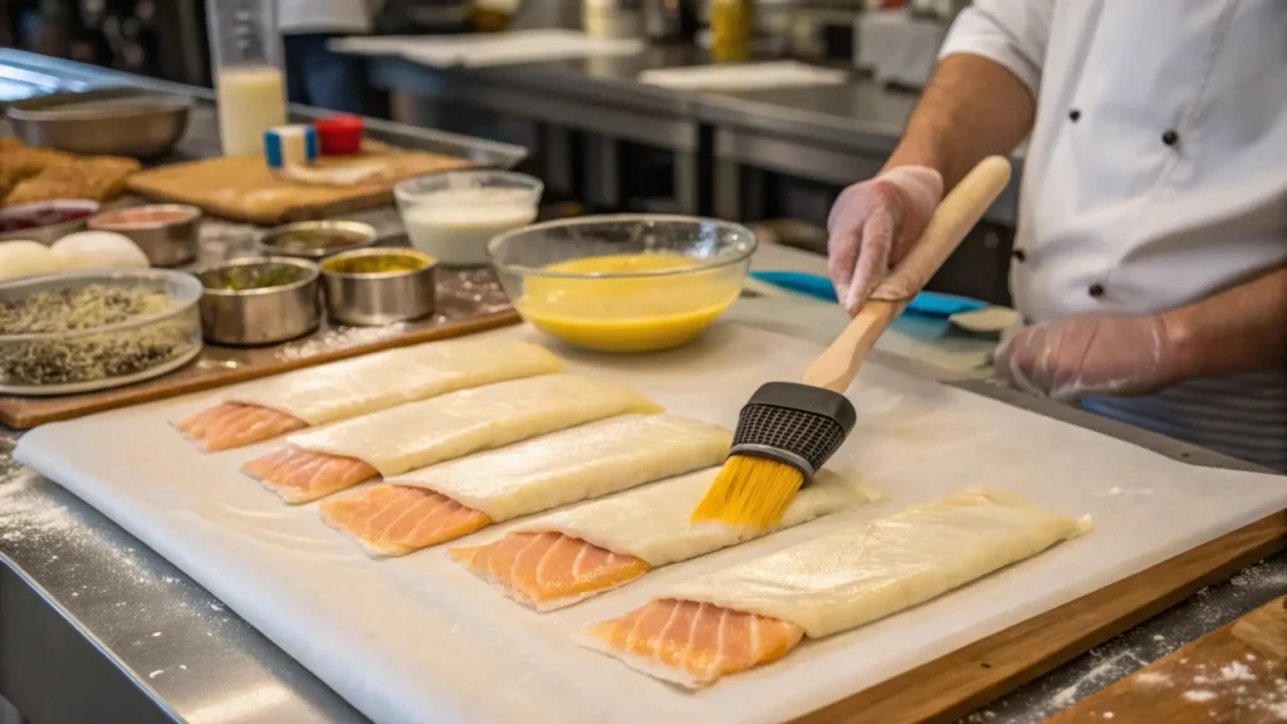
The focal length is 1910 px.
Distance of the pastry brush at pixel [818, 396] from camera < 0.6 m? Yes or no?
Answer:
No.
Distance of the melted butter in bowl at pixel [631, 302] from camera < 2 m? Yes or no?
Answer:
Yes.
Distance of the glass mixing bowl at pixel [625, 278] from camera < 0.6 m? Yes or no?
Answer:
No.
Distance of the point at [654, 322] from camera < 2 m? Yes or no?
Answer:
Yes.
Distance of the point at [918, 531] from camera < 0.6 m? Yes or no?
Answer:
No.
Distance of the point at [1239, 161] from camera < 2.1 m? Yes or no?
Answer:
Yes.
